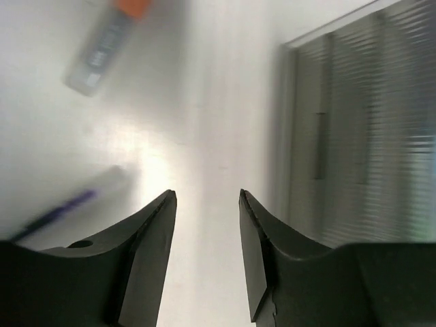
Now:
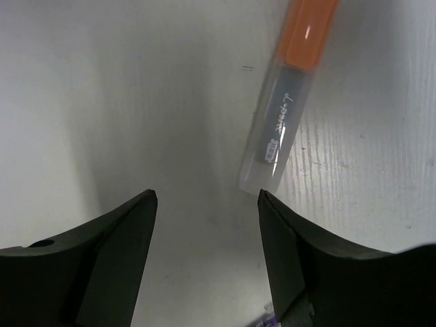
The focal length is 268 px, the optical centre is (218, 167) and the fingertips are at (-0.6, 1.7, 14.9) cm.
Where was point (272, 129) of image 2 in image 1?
[101, 45]
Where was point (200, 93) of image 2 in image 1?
out of view
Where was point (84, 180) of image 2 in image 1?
out of view
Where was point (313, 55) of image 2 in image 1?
[137, 9]
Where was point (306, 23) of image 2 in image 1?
out of view
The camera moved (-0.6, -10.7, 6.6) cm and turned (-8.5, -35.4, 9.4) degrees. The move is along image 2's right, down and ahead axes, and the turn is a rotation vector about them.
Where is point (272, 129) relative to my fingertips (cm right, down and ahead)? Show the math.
Same point in image 1: (101, 45)
Lens distortion: small
Corrected for the turn = (101, 45) rotated by (8.5, 35.4, -9.4) degrees = (250, 14)
Shift in y = 14 − 129 = -115 px
Pixels from centre = 14 − 167 = -153 px
Depth = (focal length × move down − pixels from centre × move ahead) ÷ shift = (268 × (-10.7) − (-153) × 6.6) ÷ (-115) = (-2867.6 − (-1009.8)) ÷ (-115) = -1857.8 ÷ (-115) = 16.2 cm
Right of the camera = (x − centre x) × depth ÷ focal length = (272 − 218) × 16.2 ÷ 268 = 3.3 cm
Down from the camera = (y − centre y) × depth ÷ focal length = (129 − 167) × 16.2 ÷ 268 = -2.3 cm
Offset = (right, down, depth) − fingertips = (3.3, -2.3, 16.2) − (-0.6, 1.7, 14.9) = (3.9, -4.0, 1.3) cm
If I closed now, would that point be between the fingertips? no
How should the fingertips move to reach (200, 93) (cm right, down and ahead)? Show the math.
Same point in image 1: out of view, so can't triangulate
Depth by eye ≈ 15.8 cm
Right of the camera = (x − centre x) × depth ÷ focal length = (200 − 218) × 15.8 ÷ 268 = -1.1 cm
Down from the camera = (y − centre y) × depth ÷ focal length = (93 − 167) × 15.8 ÷ 268 = -4.4 cm
Offset = (right, down, depth) − fingertips = (-1.1, -4.4, 15.8) − (-0.6, 1.7, 14.9) = (-0.5, -6.1, 0.9) cm
If I closed now, would that point be between the fingertips? no
